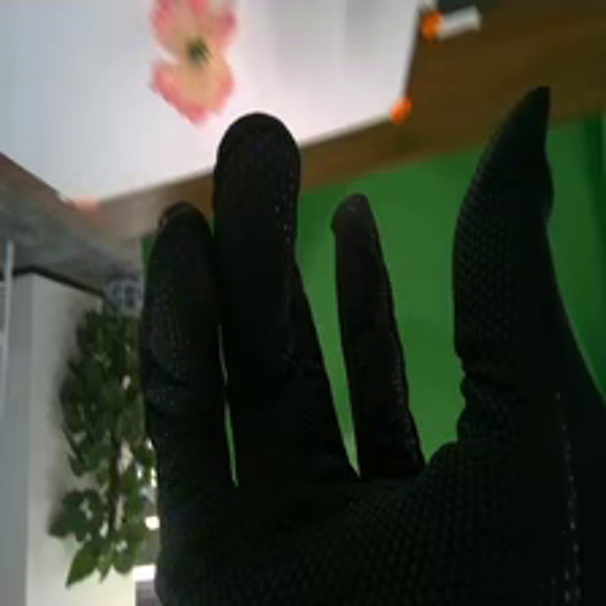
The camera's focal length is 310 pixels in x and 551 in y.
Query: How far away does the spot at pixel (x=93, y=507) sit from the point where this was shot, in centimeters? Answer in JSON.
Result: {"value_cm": 247.2}
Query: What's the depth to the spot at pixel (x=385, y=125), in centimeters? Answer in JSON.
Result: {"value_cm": 26.5}
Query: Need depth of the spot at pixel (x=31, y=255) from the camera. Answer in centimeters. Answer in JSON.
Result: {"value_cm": 216.5}
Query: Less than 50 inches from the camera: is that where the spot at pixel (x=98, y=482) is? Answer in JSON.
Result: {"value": false}
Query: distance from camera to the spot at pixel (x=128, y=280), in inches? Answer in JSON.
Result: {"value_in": 105.0}
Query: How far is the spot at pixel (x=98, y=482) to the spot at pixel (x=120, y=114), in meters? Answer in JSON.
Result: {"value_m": 2.951}
